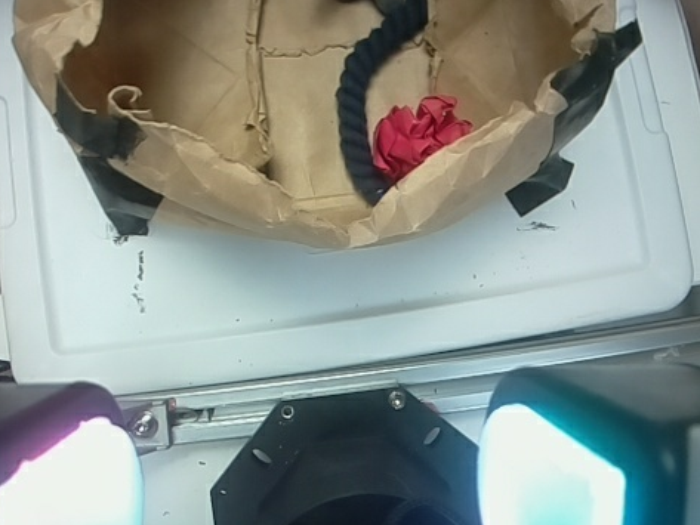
**Question:** What depth would a depth sensor at the camera report for the spot at <441, 296>?
1: 29.0 cm 2: 15.4 cm 3: 54.6 cm
**Answer:** 1

**Question:** How much distance lies between the spot at <401, 262> and the spot at <481, 46>, point to point?
1: 29.1 cm 2: 60.2 cm 3: 14.0 cm
**Answer:** 3

**Question:** At what distance from the camera does the spot at <395, 219> appear?
1: 27.8 cm 2: 46.6 cm 3: 16.6 cm
**Answer:** 3

**Question:** please estimate depth for the spot at <401, 262>
1: 28.8 cm 2: 2.8 cm 3: 6.0 cm 4: 13.2 cm
**Answer:** 1

**Question:** Camera-to-spot at <543, 351> range?
1: 47.3 cm 2: 76.0 cm 3: 29.5 cm 4: 18.4 cm
**Answer:** 3

**Question:** I'm wondering how far the spot at <221, 207> is from the spot at <543, 351>.
1: 21.6 cm 2: 3.1 cm 3: 5.9 cm 4: 11.3 cm
**Answer:** 1

